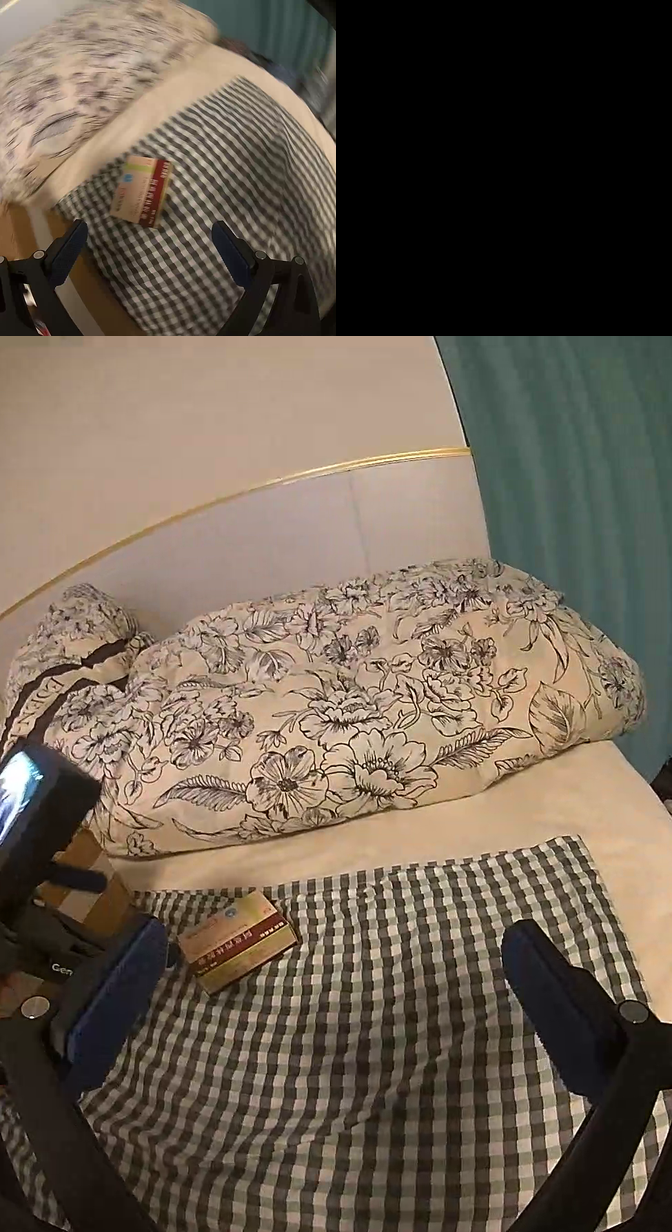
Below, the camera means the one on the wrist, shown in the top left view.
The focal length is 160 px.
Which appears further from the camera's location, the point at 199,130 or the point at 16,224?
the point at 199,130

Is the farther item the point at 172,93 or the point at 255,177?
the point at 172,93

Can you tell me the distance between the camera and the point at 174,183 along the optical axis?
259mm

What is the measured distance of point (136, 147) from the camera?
0.288m

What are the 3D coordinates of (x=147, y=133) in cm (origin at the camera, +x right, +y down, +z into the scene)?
(-3.9, -6.7, 29.9)

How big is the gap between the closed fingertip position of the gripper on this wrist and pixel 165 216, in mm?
119

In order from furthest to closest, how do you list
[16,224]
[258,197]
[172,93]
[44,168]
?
1. [172,93]
2. [44,168]
3. [258,197]
4. [16,224]

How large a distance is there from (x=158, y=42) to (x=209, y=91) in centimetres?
17.2

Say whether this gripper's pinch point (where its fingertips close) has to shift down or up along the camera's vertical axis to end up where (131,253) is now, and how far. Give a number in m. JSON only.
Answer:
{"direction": "down", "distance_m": 0.090}

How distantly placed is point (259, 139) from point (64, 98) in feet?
1.223

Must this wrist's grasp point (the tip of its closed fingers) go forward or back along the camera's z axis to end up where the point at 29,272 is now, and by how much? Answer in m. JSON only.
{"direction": "back", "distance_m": 0.090}

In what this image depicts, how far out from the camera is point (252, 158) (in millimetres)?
256

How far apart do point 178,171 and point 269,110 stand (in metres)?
0.244

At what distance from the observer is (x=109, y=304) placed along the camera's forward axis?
15.3 centimetres

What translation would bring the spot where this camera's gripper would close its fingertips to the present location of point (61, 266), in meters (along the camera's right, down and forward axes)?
(-0.039, 0.009, -0.070)

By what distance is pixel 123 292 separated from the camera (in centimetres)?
19.0

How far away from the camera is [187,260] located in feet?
0.683

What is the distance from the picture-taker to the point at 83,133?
27.9 cm

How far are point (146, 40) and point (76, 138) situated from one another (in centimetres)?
27.7

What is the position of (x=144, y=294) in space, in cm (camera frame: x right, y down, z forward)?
(-3.0, 19.5, 18.8)

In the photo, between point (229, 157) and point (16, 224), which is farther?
point (229, 157)

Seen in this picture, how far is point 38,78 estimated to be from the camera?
210mm

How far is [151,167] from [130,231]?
10.6cm

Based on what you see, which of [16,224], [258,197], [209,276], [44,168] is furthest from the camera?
[44,168]

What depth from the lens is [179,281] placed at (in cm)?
19.4

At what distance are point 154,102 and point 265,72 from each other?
362 millimetres

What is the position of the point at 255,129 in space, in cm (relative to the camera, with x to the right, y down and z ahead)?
(16.9, -7.7, 27.0)
